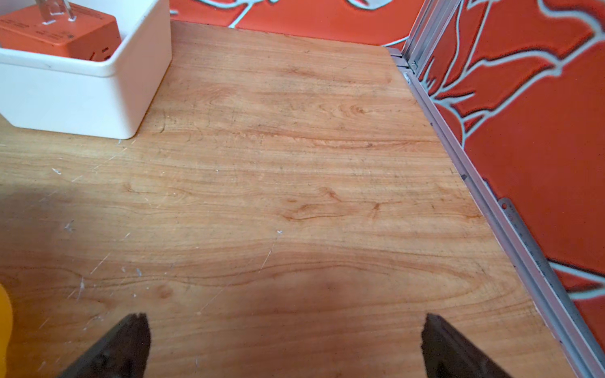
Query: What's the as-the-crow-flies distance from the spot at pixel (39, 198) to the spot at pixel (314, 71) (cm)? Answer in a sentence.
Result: The real-world distance between the spot at pixel (39, 198) and the spot at pixel (314, 71) is approximately 30.3 cm.
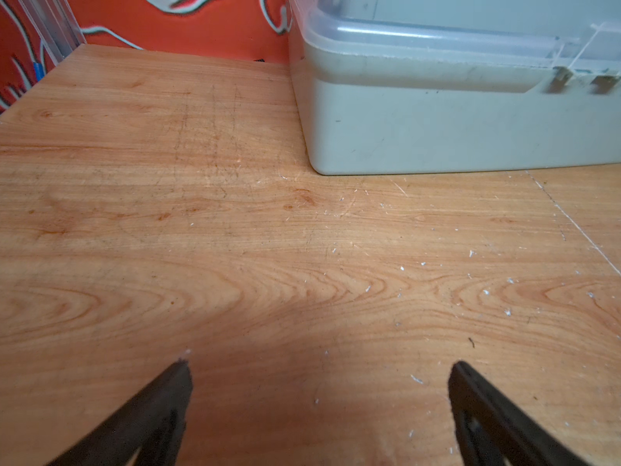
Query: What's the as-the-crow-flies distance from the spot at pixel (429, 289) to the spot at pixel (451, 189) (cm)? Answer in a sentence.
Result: The real-world distance between the spot at pixel (429, 289) and the spot at pixel (451, 189) is approximately 11.2 cm.
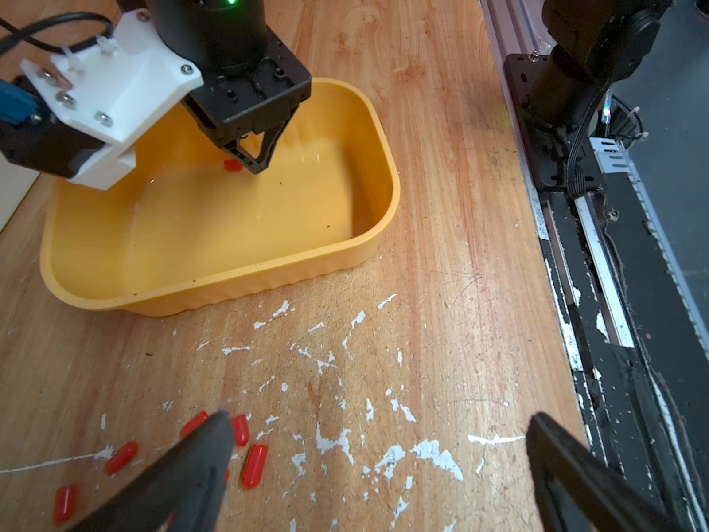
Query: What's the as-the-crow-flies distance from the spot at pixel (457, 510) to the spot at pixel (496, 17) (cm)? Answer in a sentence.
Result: The real-world distance between the spot at pixel (457, 510) and the spot at pixel (496, 17) is approximately 55.7 cm.
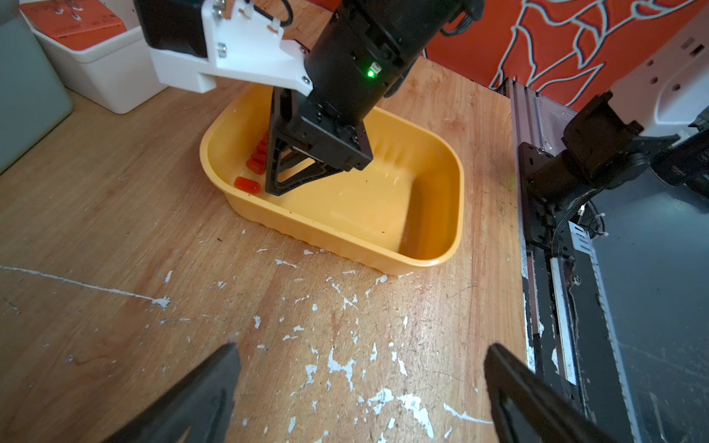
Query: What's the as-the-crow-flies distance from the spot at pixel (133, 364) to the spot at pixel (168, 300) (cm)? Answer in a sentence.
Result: The real-world distance between the spot at pixel (133, 364) and the spot at pixel (168, 300) is approximately 4.4 cm.
